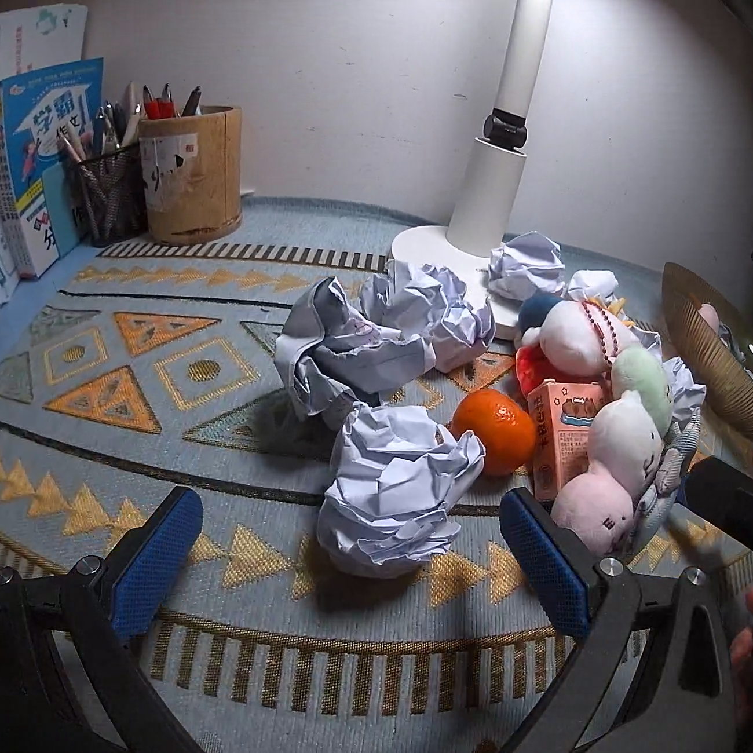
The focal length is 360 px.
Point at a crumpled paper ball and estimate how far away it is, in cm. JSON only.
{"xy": [399, 493], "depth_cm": 9.9}
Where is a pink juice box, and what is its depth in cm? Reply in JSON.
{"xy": [564, 435], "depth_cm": 14.4}
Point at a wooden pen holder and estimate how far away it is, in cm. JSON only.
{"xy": [193, 174], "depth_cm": 23.4}
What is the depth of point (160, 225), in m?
0.265
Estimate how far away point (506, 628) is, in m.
0.110
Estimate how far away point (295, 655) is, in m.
0.100
